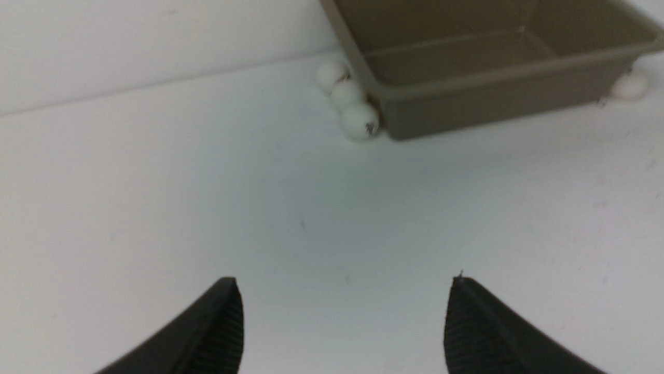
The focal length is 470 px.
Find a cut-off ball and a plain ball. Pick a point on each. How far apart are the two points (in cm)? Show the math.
Cut-off ball: at (333, 73), depth ≈ 52.3 cm
Plain ball: at (360, 122), depth ≈ 47.0 cm
Difference in the image plane ≈ 6.9 cm
Depth difference = 52.3 - 47.0 = 5.3 cm
Distance = √(difference in the image plane² + depth difference²) = √(6.9² + 5.3²) = 8.7 cm
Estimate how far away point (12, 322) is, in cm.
36.0
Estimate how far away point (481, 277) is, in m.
0.386
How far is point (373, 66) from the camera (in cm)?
58.0
